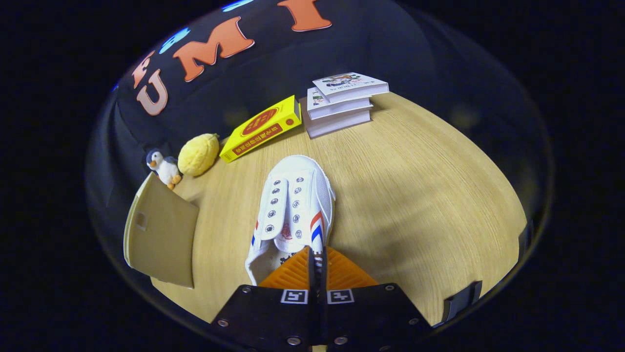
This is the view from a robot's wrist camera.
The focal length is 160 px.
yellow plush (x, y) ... [198, 154]
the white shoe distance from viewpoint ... 17.0 cm
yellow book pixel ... [261, 128]
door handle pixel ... Door handle not visible
